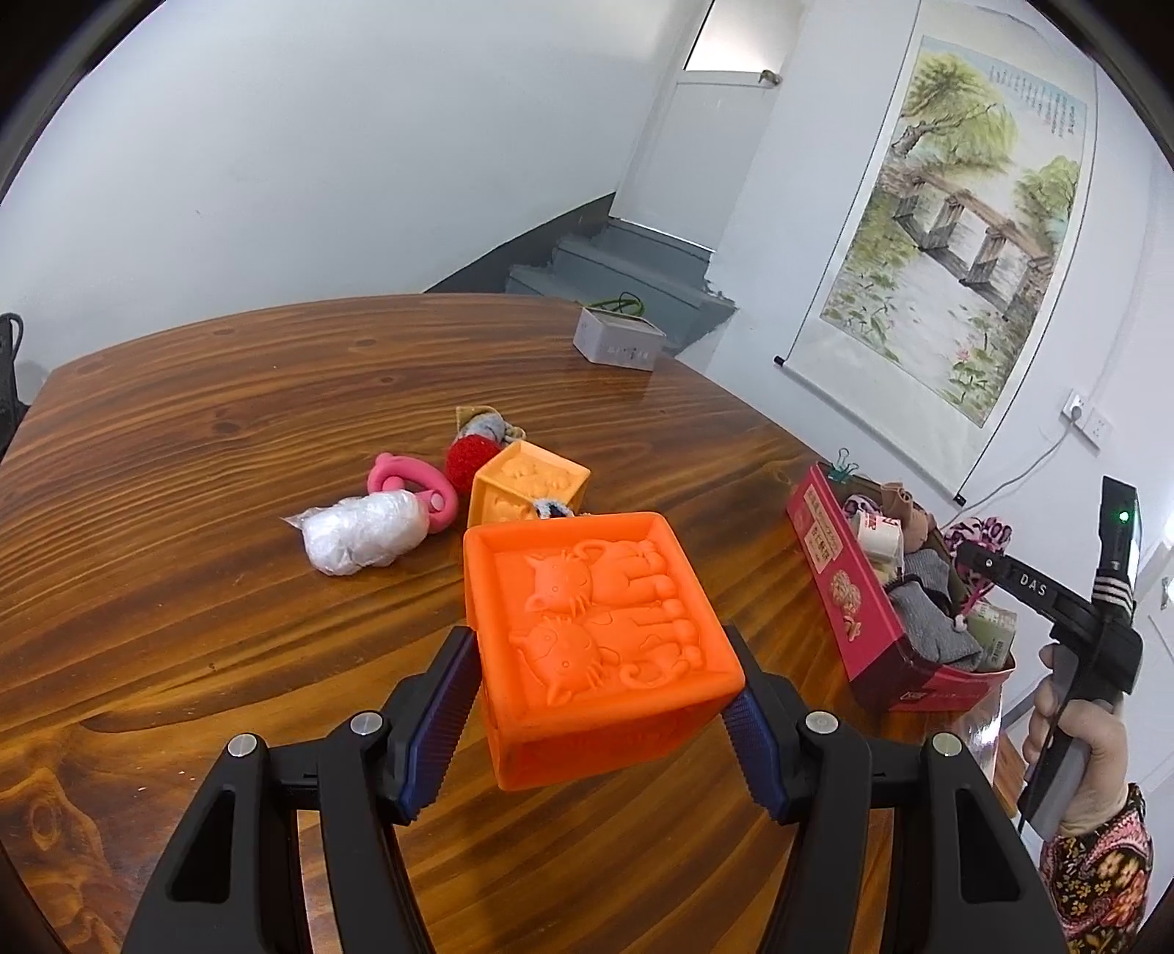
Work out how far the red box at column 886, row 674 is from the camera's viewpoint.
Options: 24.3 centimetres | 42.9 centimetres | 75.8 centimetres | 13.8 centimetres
24.3 centimetres
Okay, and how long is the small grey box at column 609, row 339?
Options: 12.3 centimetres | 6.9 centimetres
12.3 centimetres
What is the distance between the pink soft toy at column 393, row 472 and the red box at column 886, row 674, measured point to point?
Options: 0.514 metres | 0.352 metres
0.352 metres
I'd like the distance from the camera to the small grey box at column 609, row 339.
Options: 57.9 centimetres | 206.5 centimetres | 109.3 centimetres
57.9 centimetres
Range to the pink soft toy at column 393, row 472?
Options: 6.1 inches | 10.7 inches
10.7 inches
